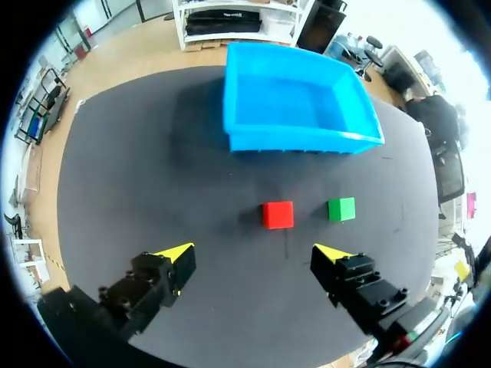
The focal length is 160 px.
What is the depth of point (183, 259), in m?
0.086
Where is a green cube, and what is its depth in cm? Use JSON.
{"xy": [341, 207], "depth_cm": 19.2}
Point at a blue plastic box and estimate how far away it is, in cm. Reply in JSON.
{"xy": [292, 99], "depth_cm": 23.8}
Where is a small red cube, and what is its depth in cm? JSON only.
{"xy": [277, 212], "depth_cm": 18.1}
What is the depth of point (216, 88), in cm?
23.1
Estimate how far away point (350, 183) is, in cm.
23.1
